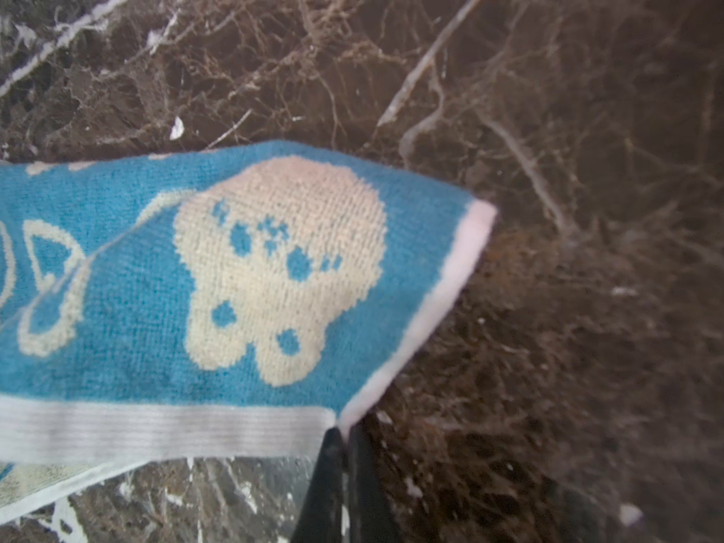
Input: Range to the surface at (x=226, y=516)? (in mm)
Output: I'd estimate 114 millimetres.
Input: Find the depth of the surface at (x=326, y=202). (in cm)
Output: Somewhere near 8.5 centimetres.
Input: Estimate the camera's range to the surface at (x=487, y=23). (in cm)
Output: 8.5 centimetres from the camera.
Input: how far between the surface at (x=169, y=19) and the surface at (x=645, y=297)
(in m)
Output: Around 0.181 metres, point to point.
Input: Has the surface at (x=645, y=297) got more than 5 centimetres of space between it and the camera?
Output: yep
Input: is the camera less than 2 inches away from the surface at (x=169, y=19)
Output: nope
